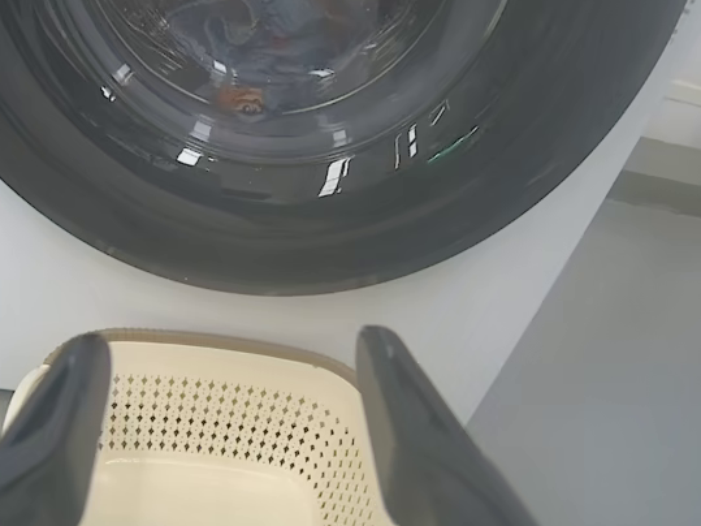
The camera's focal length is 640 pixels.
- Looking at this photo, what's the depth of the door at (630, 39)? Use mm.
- 398 millimeters
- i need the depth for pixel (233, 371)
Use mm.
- 557 millimeters
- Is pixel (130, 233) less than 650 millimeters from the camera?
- yes
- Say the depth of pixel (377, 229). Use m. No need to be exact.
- 0.45 meters
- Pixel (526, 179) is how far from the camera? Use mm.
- 442 millimeters
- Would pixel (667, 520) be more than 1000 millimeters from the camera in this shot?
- no
